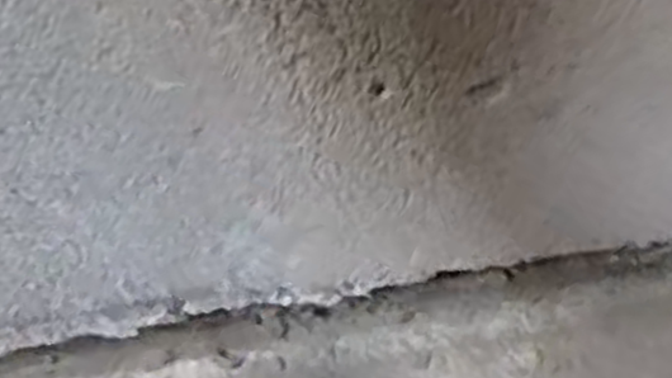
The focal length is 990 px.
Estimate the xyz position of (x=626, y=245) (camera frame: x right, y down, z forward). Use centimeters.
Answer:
(22.2, 4.4, 73.5)

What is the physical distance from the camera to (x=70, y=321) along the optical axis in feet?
2.556

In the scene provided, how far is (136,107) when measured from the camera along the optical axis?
520 millimetres

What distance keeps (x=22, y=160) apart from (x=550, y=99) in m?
0.284

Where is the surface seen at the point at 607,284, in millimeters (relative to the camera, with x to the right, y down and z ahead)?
(239, 85, 851)

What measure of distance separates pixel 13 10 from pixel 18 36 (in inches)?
0.73

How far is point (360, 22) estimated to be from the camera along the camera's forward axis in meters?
0.463

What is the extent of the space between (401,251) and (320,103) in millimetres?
206

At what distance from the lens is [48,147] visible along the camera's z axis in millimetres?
552

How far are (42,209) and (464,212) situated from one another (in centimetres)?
25.4

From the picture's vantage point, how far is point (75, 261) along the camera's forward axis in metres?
0.679

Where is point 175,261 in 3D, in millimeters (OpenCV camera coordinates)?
(-105, 49, 699)

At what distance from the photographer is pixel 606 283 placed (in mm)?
851

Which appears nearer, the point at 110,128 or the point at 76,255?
the point at 110,128

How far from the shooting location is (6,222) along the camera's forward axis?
0.624 metres

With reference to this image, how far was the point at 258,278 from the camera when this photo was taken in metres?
0.731

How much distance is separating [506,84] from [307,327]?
17.41 inches

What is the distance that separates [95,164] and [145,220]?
0.078 meters

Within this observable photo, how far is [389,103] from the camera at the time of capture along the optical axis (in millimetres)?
526
